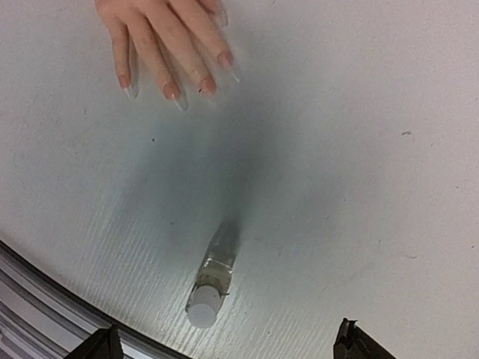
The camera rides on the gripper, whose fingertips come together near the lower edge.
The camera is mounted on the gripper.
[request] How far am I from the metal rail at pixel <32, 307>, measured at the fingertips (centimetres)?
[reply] About 20.5 cm
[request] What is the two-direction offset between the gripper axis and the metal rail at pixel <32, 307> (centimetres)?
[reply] Left 16.5 cm, down 9.0 cm
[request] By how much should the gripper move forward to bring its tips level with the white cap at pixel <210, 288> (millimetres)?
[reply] About 68 mm
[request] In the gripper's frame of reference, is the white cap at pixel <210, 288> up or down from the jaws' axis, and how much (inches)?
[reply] Down 1.6 in
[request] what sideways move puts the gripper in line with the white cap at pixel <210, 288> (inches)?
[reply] Left 0.5 in
